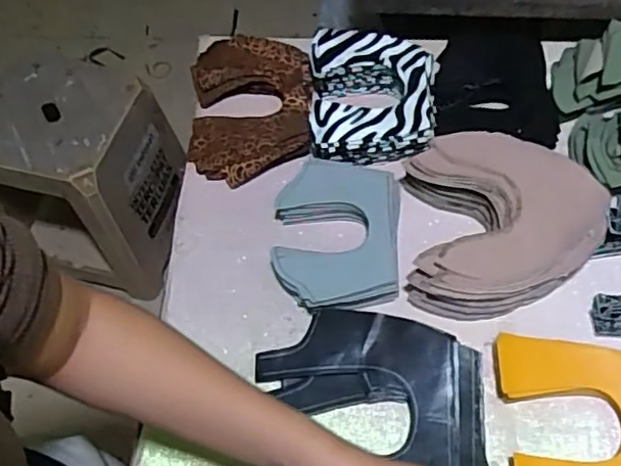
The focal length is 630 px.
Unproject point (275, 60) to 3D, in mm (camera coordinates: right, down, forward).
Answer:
(-40, -198, 724)

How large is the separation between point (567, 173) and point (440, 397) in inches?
9.88

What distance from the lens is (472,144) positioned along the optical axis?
626 mm

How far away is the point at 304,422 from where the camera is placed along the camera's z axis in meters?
0.41

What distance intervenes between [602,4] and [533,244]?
41.5cm

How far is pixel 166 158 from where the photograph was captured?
1.33m

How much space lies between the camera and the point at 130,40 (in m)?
1.83

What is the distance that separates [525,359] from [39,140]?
95.4 centimetres

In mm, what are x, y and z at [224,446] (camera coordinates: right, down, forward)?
(-55, 137, 409)

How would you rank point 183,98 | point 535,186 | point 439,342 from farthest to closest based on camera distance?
point 183,98 → point 535,186 → point 439,342

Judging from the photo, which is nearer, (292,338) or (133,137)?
(292,338)

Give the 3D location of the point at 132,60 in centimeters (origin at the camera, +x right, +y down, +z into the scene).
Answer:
(-49.8, -48.2, 178.9)

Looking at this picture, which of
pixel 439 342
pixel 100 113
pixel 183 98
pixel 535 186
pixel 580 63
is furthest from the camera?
pixel 183 98

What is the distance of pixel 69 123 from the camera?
1.16 metres

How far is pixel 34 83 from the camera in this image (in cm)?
120.6

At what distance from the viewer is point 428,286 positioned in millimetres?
568

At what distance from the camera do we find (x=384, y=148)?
0.66m

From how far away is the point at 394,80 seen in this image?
71.3cm

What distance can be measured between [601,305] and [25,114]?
104.7 cm

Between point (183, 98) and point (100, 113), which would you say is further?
point (183, 98)

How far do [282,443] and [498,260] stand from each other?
0.28 m

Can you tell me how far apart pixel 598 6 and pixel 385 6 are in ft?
0.90

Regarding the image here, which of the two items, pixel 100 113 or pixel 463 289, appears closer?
pixel 463 289
